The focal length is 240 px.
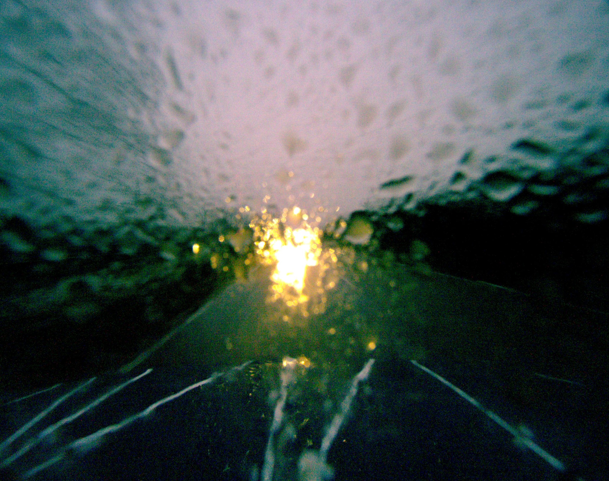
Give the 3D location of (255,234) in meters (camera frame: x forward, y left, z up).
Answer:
(46.86, 9.77, 1.17)

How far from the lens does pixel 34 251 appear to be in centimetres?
1769

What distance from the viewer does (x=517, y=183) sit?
12572 millimetres

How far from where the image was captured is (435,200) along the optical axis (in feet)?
66.0

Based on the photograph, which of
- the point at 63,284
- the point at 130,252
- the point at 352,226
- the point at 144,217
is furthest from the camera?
the point at 352,226

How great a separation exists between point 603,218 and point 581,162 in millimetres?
2376

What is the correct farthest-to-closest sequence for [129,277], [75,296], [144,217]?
[129,277], [75,296], [144,217]

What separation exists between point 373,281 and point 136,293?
15.7 m

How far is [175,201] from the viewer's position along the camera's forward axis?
1485 centimetres

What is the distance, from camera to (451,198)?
1689 cm

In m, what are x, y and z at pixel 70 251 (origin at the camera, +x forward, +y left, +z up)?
(20.72, 21.40, -1.02)

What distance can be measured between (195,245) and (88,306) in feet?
22.8

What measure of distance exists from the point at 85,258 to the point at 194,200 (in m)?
17.4

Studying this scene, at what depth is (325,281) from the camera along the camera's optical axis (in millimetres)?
8962

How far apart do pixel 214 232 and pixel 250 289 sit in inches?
688

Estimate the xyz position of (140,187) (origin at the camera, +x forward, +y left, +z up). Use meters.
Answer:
(12.80, 9.15, 2.96)

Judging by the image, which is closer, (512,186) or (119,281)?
(512,186)

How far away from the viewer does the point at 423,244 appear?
18777mm

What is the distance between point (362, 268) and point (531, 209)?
297 inches

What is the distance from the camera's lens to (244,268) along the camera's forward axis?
1327 cm

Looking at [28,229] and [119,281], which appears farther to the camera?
[28,229]

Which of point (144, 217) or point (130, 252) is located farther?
point (130, 252)

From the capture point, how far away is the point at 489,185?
14613 millimetres
